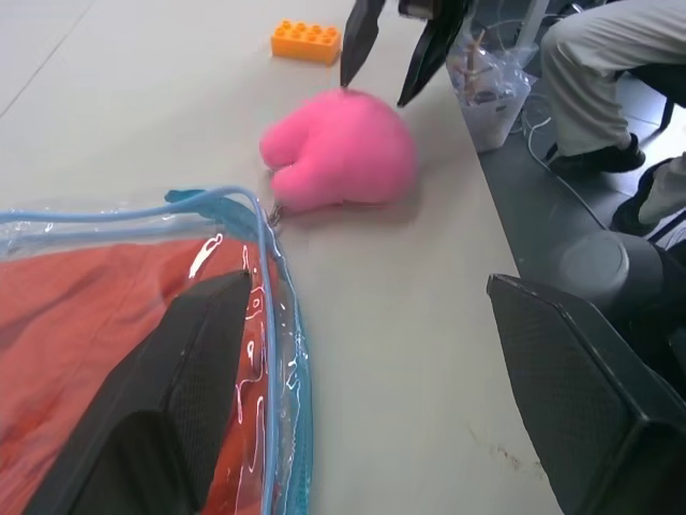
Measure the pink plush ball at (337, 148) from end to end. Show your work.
True span ≈ 9.9 cm
Edge pixels: (263, 155), (412, 142)
Span in pixels = √((412 − 263)² + (155 − 142)²) = 150 px
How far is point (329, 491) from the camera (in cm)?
18.0
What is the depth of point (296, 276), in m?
0.250
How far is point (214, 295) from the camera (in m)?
0.079
